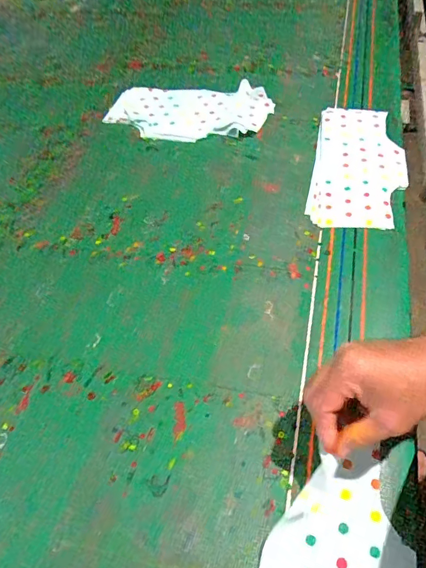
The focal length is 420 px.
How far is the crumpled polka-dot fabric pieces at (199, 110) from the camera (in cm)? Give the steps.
Opposite edges: (102, 120), (274, 107)
Real size: about 32.3 cm
Size in the image = sqrt((274 - 102)^2 + (120 - 107)^2) = 172 px
Distance = focal length * real size / size in the image = 420 * 32.3 / 172 = 78.9 cm
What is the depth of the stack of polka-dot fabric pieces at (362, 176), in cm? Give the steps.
Opposite edges: (356, 109), (356, 228)
Real size: about 19.0 cm
Size in the image = 228 - 109 = 119 px
Distance = focal length * real size / size in the image = 420 * 19.0 / 119 = 67.1 cm
